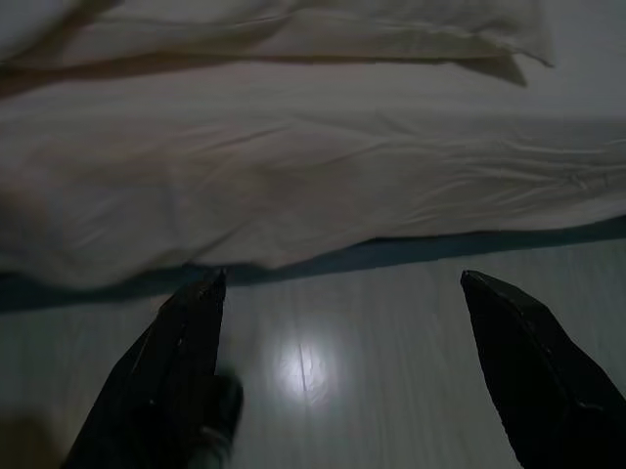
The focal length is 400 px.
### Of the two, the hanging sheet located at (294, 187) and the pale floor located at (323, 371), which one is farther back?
the pale floor

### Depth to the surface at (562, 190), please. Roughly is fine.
around 46 cm

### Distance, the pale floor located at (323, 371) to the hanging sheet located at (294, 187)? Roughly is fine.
around 41 cm

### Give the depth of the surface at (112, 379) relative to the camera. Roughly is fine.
around 7 cm

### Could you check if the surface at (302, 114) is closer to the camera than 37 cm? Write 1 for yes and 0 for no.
1

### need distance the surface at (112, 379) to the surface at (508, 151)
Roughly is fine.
around 39 cm

